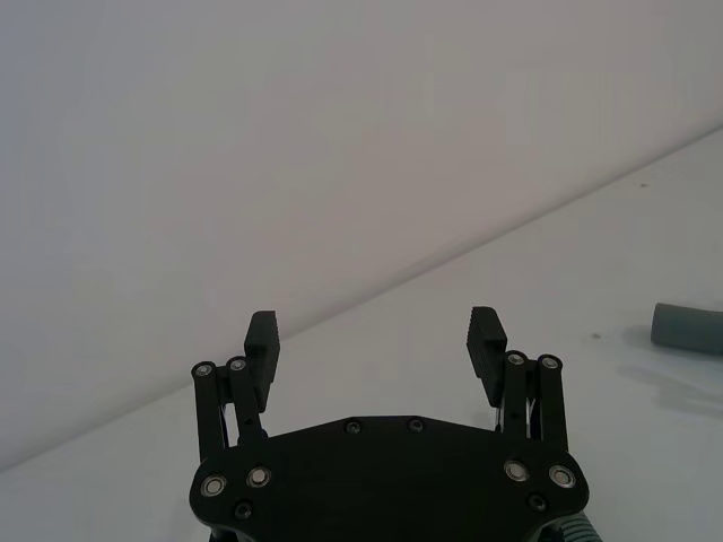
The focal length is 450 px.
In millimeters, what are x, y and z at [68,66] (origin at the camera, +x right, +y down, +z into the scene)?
(-164, -116, 247)

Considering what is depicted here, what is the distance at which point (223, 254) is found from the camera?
336 mm

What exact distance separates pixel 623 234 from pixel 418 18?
27.7cm

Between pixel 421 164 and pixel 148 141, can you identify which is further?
pixel 421 164

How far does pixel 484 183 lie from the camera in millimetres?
439

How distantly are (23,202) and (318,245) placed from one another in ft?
0.65

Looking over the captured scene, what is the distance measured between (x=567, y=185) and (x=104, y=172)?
18.11 inches

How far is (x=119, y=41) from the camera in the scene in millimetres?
253

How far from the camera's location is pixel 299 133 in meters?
0.32

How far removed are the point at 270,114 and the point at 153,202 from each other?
100 mm

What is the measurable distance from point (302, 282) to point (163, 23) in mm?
206

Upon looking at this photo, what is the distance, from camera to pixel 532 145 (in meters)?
0.45

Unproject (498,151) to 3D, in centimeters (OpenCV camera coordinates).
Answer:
(13.5, -11.8, 43.3)

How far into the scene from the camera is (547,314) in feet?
1.11

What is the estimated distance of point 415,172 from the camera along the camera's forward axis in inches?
15.33

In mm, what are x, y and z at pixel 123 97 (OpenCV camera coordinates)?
(-142, -105, 264)

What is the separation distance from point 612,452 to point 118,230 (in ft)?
1.08

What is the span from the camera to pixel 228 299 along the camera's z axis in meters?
0.35

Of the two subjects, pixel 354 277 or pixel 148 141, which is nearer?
pixel 148 141

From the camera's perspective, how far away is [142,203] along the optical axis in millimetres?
296

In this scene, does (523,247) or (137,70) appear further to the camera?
(523,247)
